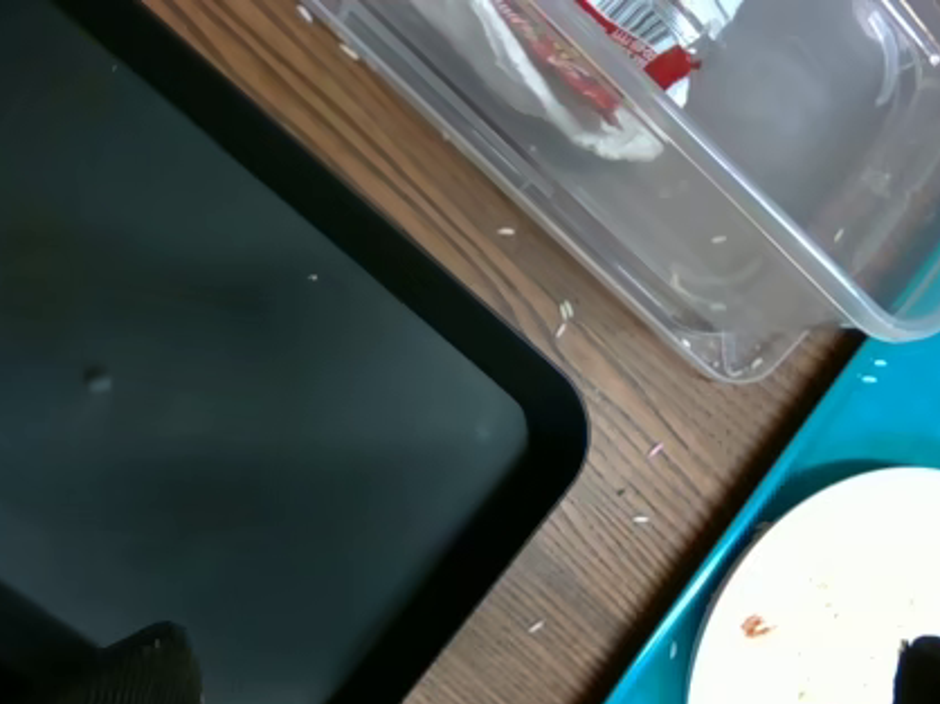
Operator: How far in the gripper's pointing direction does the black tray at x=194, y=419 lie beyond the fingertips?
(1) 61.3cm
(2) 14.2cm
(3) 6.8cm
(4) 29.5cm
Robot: 2
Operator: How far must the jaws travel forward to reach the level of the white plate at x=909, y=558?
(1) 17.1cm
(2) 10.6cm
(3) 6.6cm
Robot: 1
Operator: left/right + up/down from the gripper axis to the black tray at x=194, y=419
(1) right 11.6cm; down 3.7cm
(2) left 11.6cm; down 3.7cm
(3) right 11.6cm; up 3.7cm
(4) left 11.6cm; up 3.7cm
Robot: 2
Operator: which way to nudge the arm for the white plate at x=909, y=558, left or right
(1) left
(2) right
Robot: 2
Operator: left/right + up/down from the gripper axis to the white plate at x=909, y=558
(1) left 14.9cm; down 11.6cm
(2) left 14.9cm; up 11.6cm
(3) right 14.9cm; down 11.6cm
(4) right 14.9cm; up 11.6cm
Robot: 3
